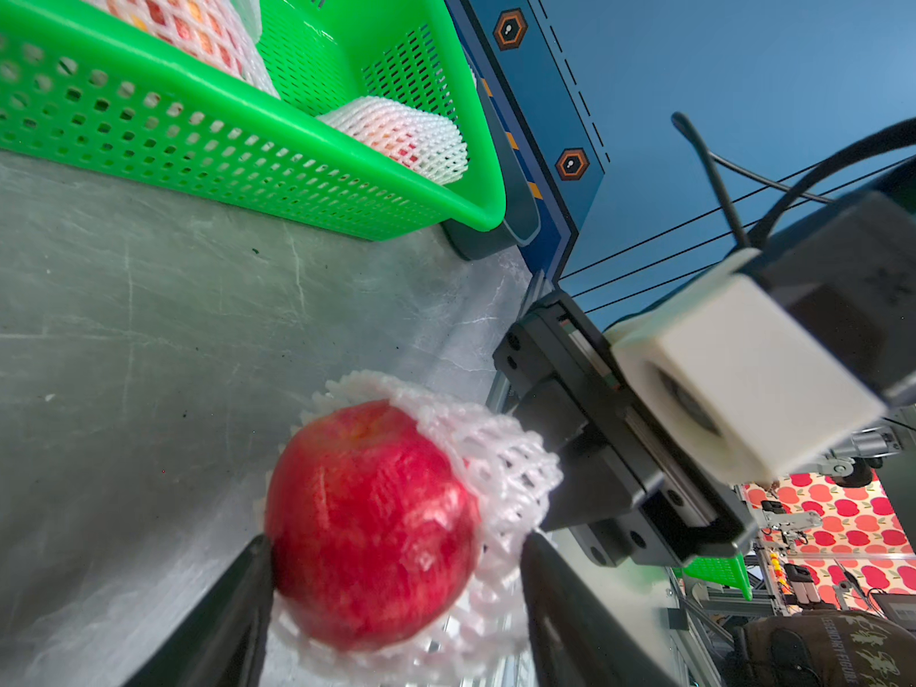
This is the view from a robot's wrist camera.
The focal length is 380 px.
> Teleop check: in the wrist view, should I jog up or down to line up with the apple at x=373, y=518, and how far?
That's 1.4 cm up, gripper frame.
> How far across, left or right, is the apple at x=373, y=518 from the jaws?
0.6 cm to the left to line up with the apple at x=373, y=518.
